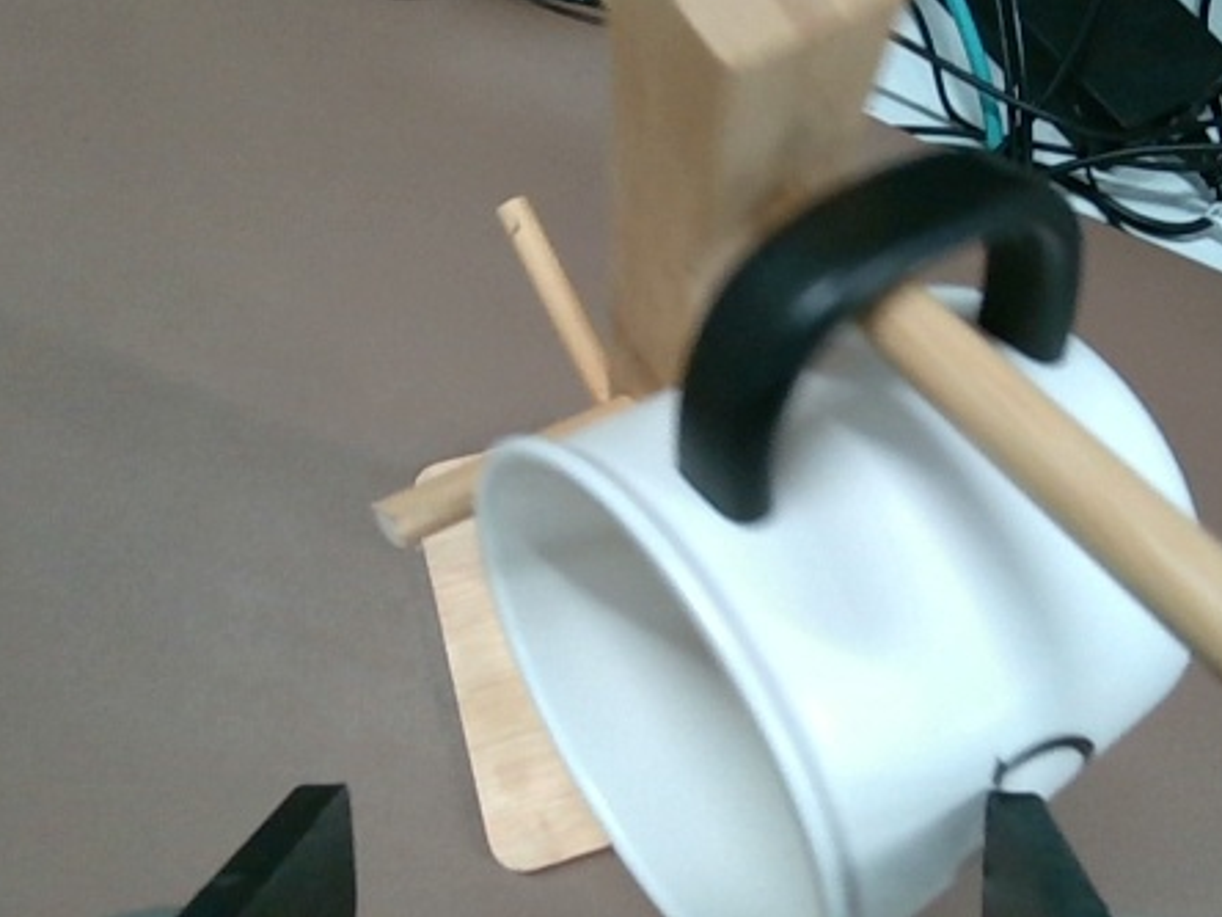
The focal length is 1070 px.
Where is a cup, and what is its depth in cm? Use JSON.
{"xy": [788, 703], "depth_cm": 13.1}
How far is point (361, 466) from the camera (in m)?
0.439
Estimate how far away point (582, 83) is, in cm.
51.6
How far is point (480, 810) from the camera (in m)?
0.396
